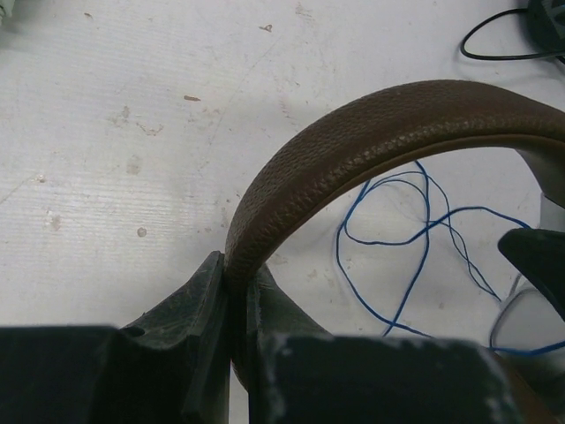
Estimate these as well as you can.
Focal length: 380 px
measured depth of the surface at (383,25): 361 mm
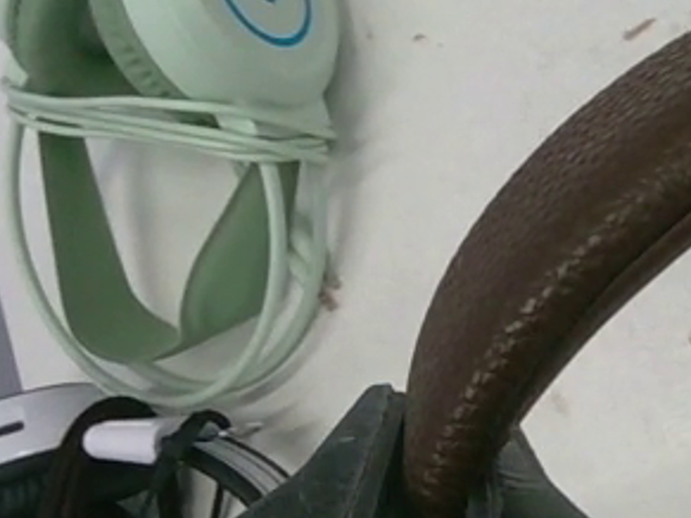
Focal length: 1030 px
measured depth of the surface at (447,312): 107 mm
